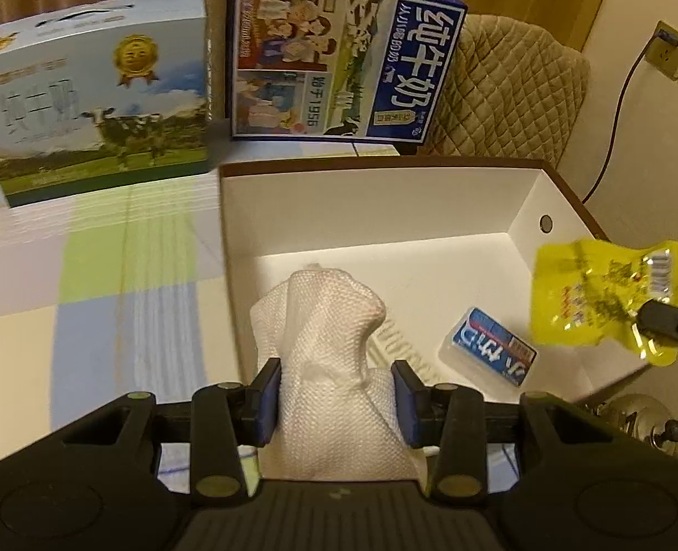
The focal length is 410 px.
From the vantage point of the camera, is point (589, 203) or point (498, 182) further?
point (589, 203)

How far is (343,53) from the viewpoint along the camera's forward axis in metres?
0.448

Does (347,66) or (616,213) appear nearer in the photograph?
(347,66)

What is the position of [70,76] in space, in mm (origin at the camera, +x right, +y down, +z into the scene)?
(-269, -197, 312)

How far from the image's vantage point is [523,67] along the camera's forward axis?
1.958 ft

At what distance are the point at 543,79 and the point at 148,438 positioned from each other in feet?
2.599

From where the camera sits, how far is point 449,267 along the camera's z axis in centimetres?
43.8

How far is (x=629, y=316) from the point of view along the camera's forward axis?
0.204 meters

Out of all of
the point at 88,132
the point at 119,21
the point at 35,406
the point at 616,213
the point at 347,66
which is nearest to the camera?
the point at 35,406

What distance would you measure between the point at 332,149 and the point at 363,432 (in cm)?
48.3

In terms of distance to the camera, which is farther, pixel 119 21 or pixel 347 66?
pixel 347 66

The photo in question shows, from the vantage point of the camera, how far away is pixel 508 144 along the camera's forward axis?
71.2cm

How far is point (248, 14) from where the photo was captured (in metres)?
0.386

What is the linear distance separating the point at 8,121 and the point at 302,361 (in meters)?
0.430

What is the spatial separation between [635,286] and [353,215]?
261 mm

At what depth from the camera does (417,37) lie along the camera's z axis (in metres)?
0.441

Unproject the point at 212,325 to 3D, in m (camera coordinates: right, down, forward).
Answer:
(-0.113, 0.044, 0.354)

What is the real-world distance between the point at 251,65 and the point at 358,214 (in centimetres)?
23.3

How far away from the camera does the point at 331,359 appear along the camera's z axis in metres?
0.130

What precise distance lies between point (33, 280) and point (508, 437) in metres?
0.437

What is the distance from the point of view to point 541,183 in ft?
1.357

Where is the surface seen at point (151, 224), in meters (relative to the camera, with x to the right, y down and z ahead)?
(-0.204, -0.055, 0.414)

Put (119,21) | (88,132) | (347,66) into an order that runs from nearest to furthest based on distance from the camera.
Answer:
(119,21), (88,132), (347,66)
